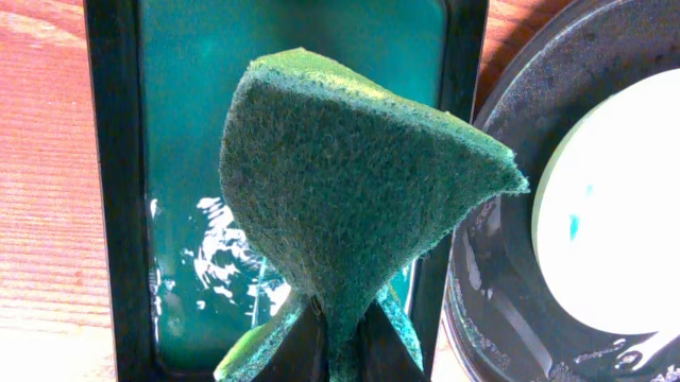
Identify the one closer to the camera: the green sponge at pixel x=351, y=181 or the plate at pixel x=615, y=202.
green sponge

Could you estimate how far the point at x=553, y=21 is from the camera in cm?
20.9

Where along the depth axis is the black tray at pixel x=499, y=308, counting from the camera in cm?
25.5

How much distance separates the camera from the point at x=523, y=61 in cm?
21.5

